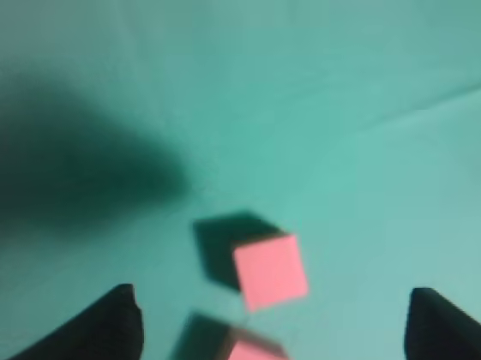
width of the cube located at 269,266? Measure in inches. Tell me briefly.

I'd estimate 1.2 inches.

